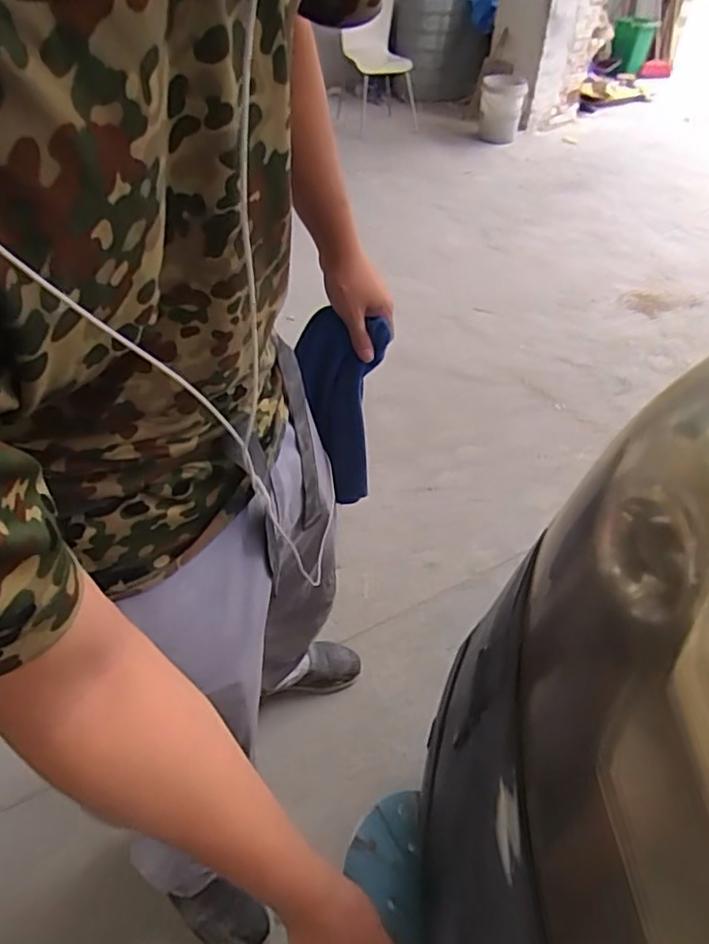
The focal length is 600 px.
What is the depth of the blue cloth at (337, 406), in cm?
77.4
